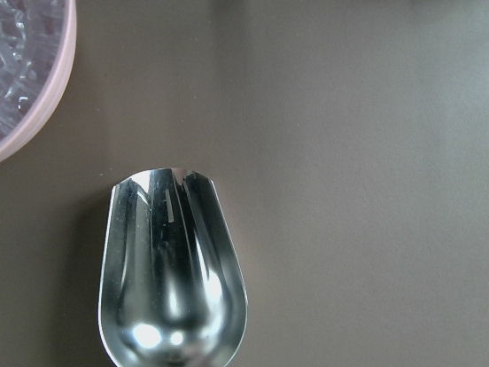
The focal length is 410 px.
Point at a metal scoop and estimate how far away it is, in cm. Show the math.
Pixel: (173, 299)
Edges: (100, 296), (245, 296)
Apparent size = 245 - 100 = 145 px
Actual size ≈ 9.7 cm
Depth = focal length * actual size / apparent size = 410 * 9.7 / 145 = 27.4 cm
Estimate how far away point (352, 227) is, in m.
0.315
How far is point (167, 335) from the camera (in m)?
0.286
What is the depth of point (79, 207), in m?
0.305
